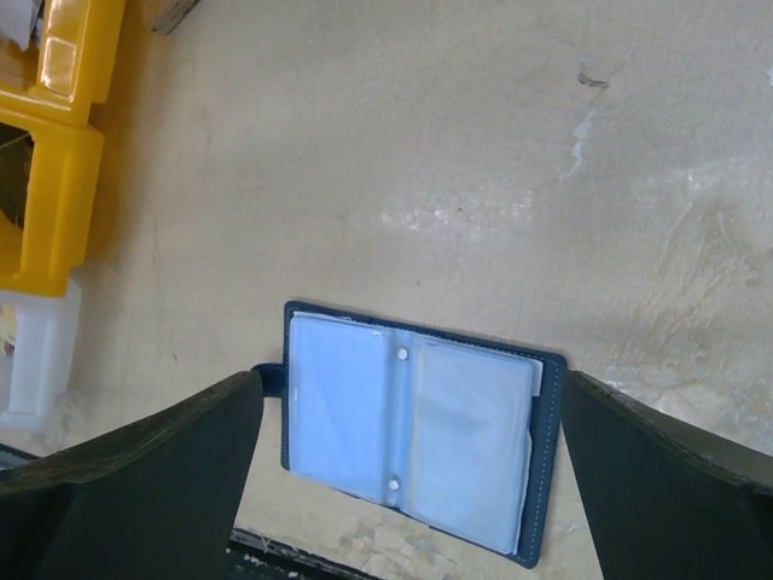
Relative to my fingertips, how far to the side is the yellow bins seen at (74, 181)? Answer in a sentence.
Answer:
To be in line with the yellow bins seen at (74, 181), the fingertips should slide 211 mm left.
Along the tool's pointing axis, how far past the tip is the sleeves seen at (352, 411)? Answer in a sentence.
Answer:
Along the gripper's pointing direction, the sleeves seen at (352, 411) lies ahead of the fingertips by 64 mm.
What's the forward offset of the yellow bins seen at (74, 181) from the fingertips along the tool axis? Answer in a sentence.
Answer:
Along the gripper's pointing direction, the yellow bins seen at (74, 181) lies ahead of the fingertips by 193 mm.
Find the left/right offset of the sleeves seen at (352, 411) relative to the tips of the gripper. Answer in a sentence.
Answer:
Compared with the fingertips, the sleeves seen at (352, 411) sits off to the side by 31 mm left.
